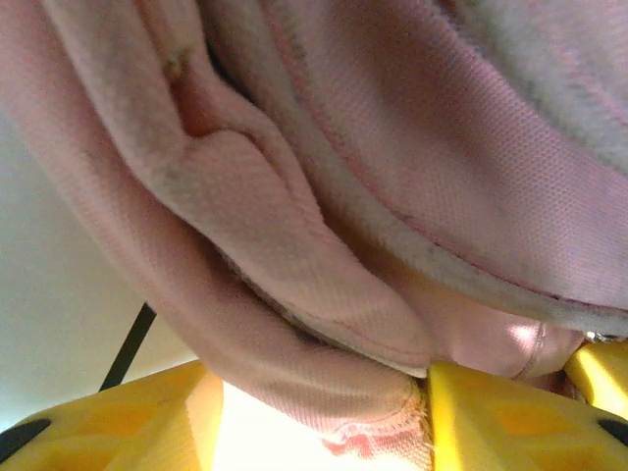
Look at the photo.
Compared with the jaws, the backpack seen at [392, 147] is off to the right.
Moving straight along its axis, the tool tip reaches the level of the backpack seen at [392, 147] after 0.5 centimeters.
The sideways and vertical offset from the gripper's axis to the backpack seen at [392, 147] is 1.4 centimeters to the right and 5.5 centimeters up.
